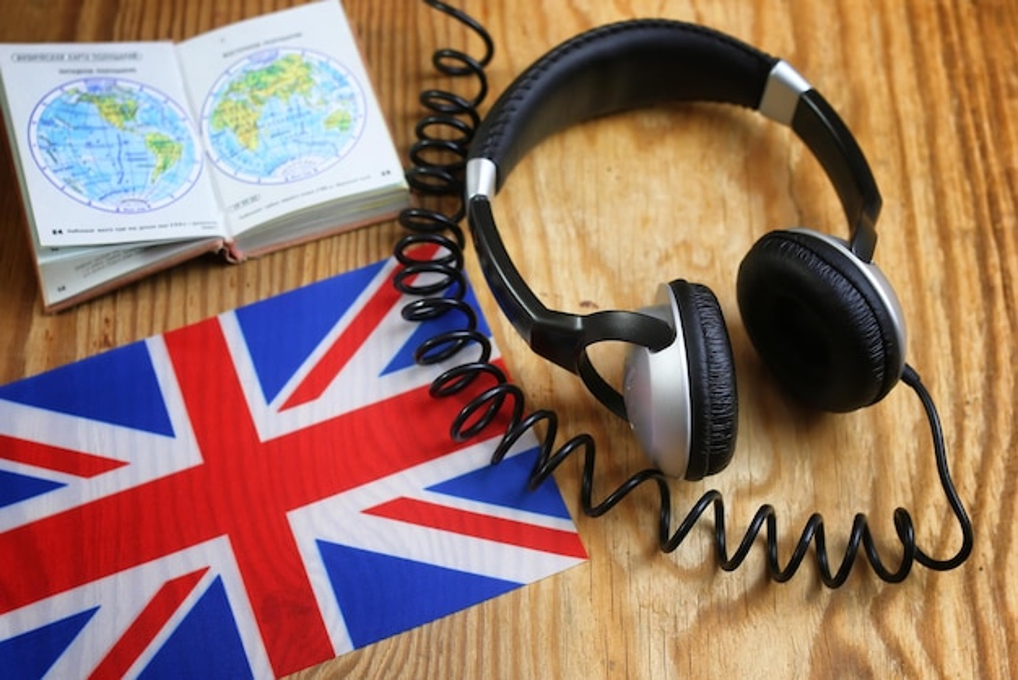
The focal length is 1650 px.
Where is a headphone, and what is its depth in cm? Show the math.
Pixel: (687, 322)
Opposite edges: (560, 46), (826, 410)
Apparent span = √((826 − 560)² + (410 − 46)²) = 451 px
Actual span ≈ 18.2 cm
Distance from the camera = focal length × actual span / apparent span = 1650 × 18.2 / 451 = 66.6 cm
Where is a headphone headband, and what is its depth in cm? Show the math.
Pixel: (623, 88)
Opposite edges: (477, 244), (796, 72)
Apparent span = √((796 − 477)² + (244 − 72)²) = 362 px
Actual span ≈ 15.8 cm
Distance from the camera = focal length × actual span / apparent span = 1650 × 15.8 / 362 = 72.0 cm
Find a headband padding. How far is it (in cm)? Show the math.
Pixel: (620, 82)
Opposite edges: (480, 127), (756, 49)
Apparent span = √((756 − 480)² + (127 − 49)²) = 287 px
Actual span ≈ 12.7 cm
Distance from the camera = focal length × actual span / apparent span = 1650 × 12.7 / 287 = 73.0 cm
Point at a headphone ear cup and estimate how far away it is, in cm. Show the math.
Pixel: (685, 386)
Opposite edges: (685, 282), (685, 477)
Apparent span = 477 − 282 = 195 px
Actual span ≈ 7.5 cm
Distance from the camera = focal length × actual span / apparent span = 1650 × 7.5 / 195 = 63.5 cm
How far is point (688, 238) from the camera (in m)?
0.74
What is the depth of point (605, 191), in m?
0.75
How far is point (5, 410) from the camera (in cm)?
70.0
